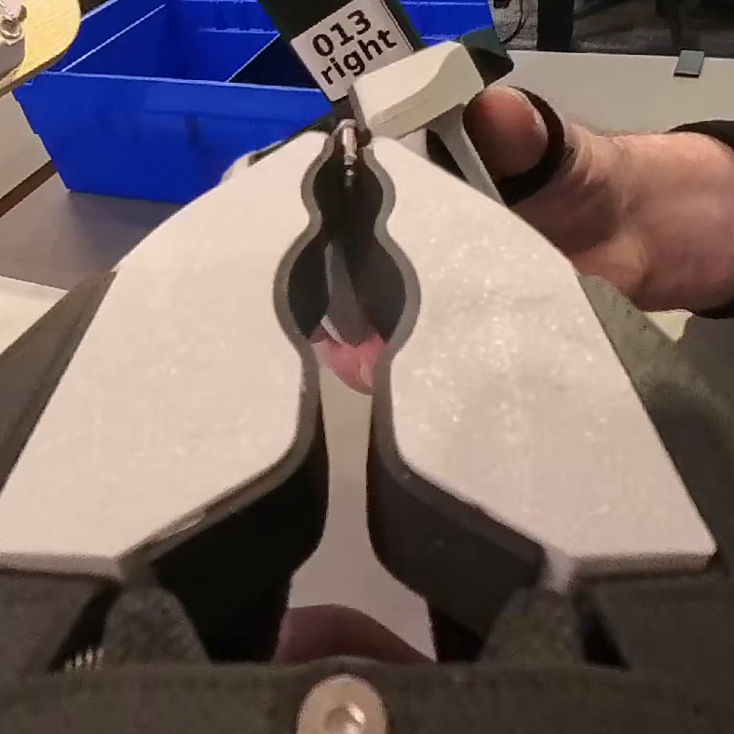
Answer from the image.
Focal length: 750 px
* **the spot at [683, 533] depth (from camera):** 70 millimetres
* **camera depth of the spot at [100, 538]:** 68 millimetres
* **the spot at [564, 237] range from camera:** 265 millimetres
* **far object the spot at [388, 715] vs the spot at [251, 129]:** the spot at [251, 129]
* **the spot at [76, 172] depth (from camera):** 515 millimetres
* **the spot at [591, 249] camera depth:** 278 millimetres
* **true distance the spot at [564, 237] to the spot at [100, 538]:** 227 millimetres
